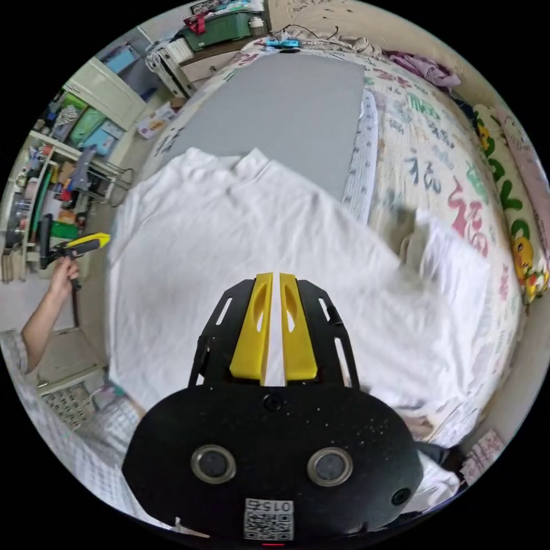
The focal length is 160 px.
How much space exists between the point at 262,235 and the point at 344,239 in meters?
0.134

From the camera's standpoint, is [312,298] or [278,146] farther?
[278,146]

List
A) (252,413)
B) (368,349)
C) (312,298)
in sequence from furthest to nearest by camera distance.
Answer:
1. (368,349)
2. (312,298)
3. (252,413)

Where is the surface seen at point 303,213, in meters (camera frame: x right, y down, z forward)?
(0.044, -0.107, 0.247)

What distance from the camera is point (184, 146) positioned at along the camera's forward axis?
0.278 meters

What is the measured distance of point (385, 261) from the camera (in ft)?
0.773

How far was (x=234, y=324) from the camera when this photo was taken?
0.257 ft

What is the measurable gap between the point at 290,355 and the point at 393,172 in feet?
1.235

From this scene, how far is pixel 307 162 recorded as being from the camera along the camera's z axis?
24.4cm

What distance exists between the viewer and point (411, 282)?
0.210 metres

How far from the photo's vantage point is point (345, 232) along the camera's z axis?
9.56 inches

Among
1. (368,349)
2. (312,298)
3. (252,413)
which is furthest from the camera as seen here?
(368,349)

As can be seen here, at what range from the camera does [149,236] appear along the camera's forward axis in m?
0.286

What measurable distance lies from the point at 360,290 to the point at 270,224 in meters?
0.184

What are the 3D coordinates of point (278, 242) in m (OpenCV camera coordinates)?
(0.003, -0.059, 0.251)

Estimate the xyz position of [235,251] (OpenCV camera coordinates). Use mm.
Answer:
(-68, -45, 258)

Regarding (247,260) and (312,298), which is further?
(247,260)

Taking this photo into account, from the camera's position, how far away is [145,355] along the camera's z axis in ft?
0.934

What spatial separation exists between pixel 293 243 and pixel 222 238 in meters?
0.121

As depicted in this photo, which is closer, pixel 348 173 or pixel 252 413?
pixel 252 413

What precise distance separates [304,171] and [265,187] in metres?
0.077

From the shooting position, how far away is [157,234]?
28.2 cm

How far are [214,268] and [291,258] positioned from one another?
131 mm
